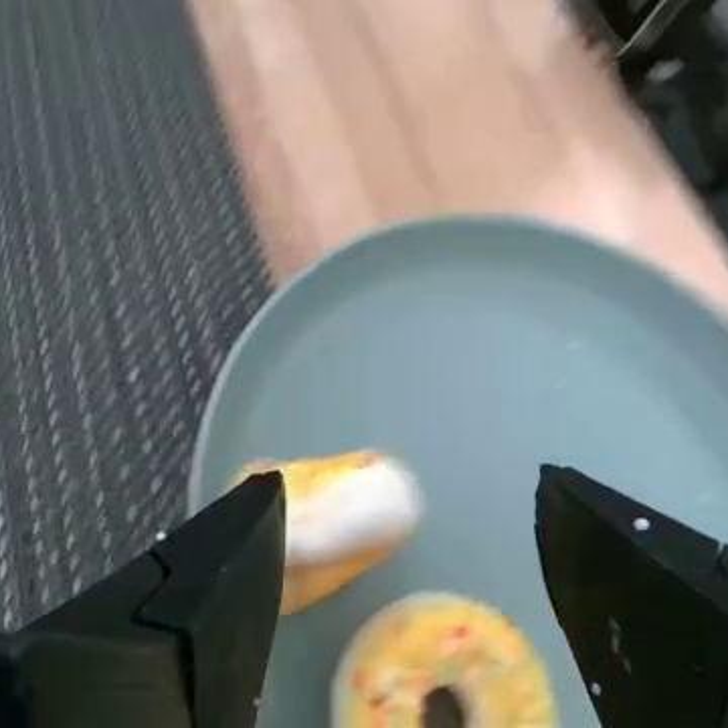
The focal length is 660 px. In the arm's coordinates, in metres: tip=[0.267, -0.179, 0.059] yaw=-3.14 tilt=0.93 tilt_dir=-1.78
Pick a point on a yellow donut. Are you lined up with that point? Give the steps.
Yellow donut: pixel (435, 640)
Going straight down, the gripper lands at: (347, 548)
Error right in the image ≈ 0.021 m
Error up in the image ≈ -0.017 m
Image right, in the arm's axes = (cos(yaw), sin(yaw)) = (cos(-3.14), sin(-3.14)) = (-1.000, -0.002)
Image up, in the arm's axes = (-sin(yaw), cos(yaw)) = (0.002, -1.000)
Move = error right · image right + error up · image up = 0.021 · (-1.000, -0.002) + (-0.017) · (0.002, -1.000) = (-0.021, 0.017) m
Goal = tip + move = (0.267, -0.179) + (-0.021, 0.017) = (0.246, -0.162) m
Distance to move = √((-0.021)² + 0.017²) = 0.027 m
Lined up (within 0.02 m)? 0.027 ≥ 0.02, so no
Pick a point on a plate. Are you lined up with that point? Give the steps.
Plate: pixel (482, 346)
Going straight down, the gripper lands at: (347, 548)
Error right in the image ≈ 0.049 m
Error up in the image ≈ 0.073 m
Image right, in the arm's axes = (cos(yaw), sin(yaw)) = (cos(-3.14), sin(-3.14)) = (-1.000, -0.002)
Image up, in the arm's axes = (-sin(yaw), cos(yaw)) = (0.002, -1.000)
Move = error right · image right + error up · image up = 0.049 · (-1.000, -0.002) + 0.073 · (0.002, -1.000) = (-0.049, -0.073) m
Goal = tip + move = (0.267, -0.179) + (-0.049, -0.073) = (0.218, -0.252) m
Distance to move = √((-0.049)² + (-0.073)²) = 0.088 m
Lined up (within 0.02 m)? 0.088 ≥ 0.02, so no
